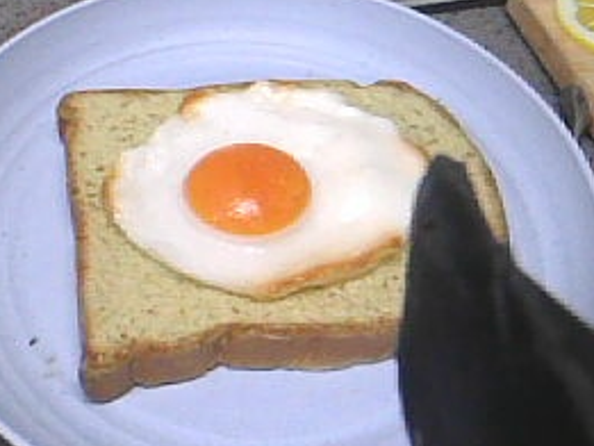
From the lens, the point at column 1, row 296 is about 14.0 inches away.
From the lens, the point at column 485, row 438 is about 4.0 inches away.
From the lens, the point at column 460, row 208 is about 4.6 inches away.
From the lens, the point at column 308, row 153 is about 14.5 inches away.
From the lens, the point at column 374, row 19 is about 16.9 inches away.
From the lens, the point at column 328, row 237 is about 13.8 inches away.
